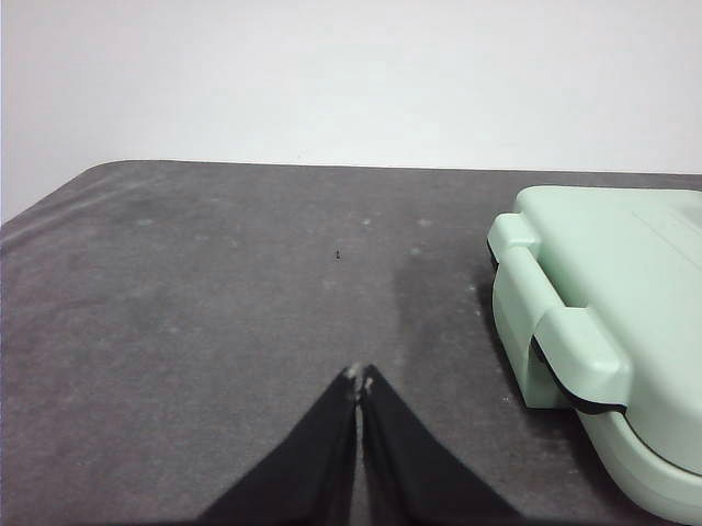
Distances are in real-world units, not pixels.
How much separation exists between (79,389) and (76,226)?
271mm

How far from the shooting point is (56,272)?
438 millimetres

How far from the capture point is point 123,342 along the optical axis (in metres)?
0.353

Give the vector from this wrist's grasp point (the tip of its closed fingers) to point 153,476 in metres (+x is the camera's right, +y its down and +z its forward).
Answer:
(-0.107, 0.080, 0.135)

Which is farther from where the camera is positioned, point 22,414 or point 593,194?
point 593,194

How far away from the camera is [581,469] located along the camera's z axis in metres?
0.266

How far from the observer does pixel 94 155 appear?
0.712 meters

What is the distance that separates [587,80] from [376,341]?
0.519 metres

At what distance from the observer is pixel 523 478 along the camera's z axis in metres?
0.261

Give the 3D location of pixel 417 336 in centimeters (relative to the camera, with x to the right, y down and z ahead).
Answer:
(4.3, 5.4, 36.7)

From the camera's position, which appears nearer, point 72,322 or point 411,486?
point 411,486

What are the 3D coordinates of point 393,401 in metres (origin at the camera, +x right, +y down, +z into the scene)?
(0.007, 0.028, 0.100)

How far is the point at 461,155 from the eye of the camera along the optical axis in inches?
28.15

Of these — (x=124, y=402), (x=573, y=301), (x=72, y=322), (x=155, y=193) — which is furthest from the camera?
(x=155, y=193)

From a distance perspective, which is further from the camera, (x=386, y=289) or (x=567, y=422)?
(x=386, y=289)

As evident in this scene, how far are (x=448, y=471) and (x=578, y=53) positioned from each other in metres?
0.704

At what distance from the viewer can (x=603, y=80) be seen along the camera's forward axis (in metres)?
0.667

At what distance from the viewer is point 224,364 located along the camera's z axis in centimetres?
33.5

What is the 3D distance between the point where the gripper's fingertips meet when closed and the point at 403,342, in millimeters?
241

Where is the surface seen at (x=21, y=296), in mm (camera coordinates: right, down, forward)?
(-271, 26, 402)

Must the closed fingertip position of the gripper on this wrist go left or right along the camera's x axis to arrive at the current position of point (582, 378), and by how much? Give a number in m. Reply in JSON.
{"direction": "right", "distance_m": 0.100}

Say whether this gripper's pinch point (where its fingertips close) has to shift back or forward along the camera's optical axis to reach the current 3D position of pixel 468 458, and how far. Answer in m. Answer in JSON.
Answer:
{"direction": "forward", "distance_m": 0.148}

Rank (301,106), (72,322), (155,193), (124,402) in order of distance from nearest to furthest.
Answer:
1. (124,402)
2. (72,322)
3. (155,193)
4. (301,106)

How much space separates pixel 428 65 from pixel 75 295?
19.65 inches

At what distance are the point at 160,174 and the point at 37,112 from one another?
191mm

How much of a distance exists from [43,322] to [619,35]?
28.01 inches

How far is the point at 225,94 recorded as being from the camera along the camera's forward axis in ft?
2.204
